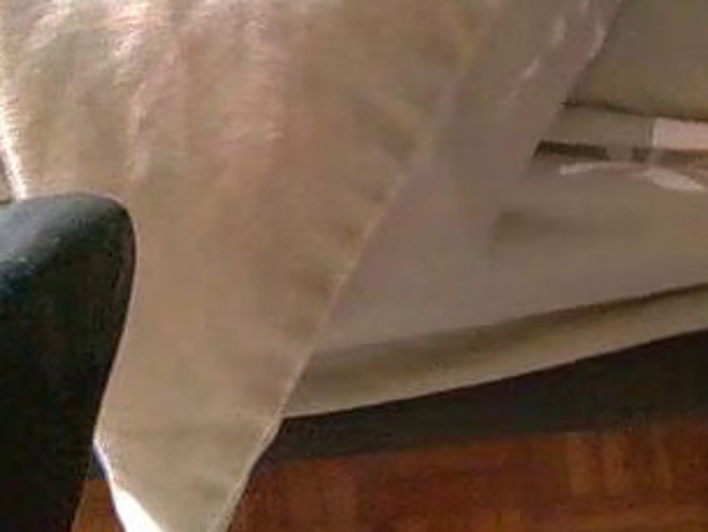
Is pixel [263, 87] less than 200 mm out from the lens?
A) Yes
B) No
A)
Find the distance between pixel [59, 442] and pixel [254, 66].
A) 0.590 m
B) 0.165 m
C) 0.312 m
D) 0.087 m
D)
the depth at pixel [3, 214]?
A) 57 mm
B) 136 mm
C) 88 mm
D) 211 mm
C)
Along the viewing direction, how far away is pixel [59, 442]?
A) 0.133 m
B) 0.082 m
B)
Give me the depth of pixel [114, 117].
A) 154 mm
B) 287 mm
A)
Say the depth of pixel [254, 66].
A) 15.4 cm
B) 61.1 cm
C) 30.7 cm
A)
